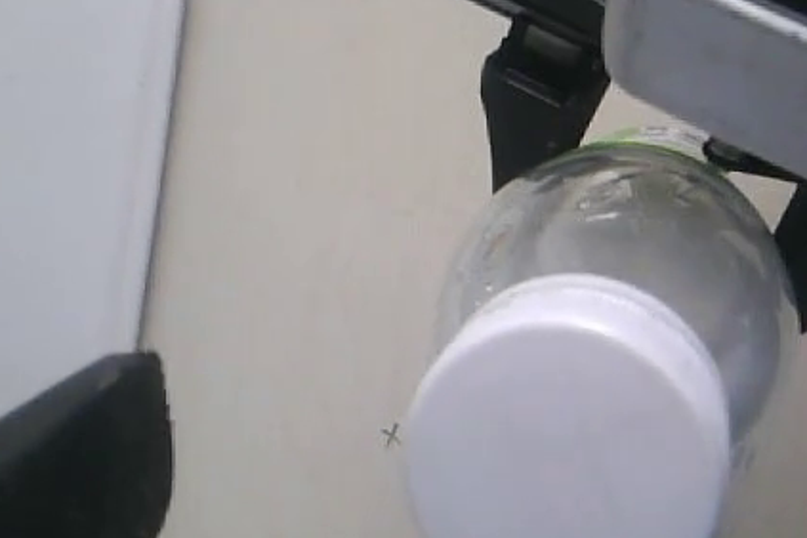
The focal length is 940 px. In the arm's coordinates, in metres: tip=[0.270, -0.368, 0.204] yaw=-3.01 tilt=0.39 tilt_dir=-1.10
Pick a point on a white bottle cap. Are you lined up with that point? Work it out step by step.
White bottle cap: pixel (567, 456)
Spot straight below the gripper: (552, 429)
Error right in the image ~ 0.003 m
Error up in the image ~ 0.001 m
Image right, in the arm's axes = (cos(yaw), sin(yaw)) = (cos(-3.01), sin(-3.01)) = (-0.991, -0.131)
Image up, in the arm's axes = (-sin(yaw), cos(yaw)) = (0.131, -0.991)
Move = error right * image right + error up * image up = 0.003 * (-0.991, -0.131) + 0.001 * (0.131, -0.991) = (-0.003, -0.001) m
Target = tip + move = (0.270, -0.368) + (-0.003, -0.001) = (0.267, -0.369) m
Length of the move = sqrt((-0.003)**2 + (-0.001)**2) = 0.003 m
Lined up (within 0.02 m)? 0.003 < 0.02, so yes
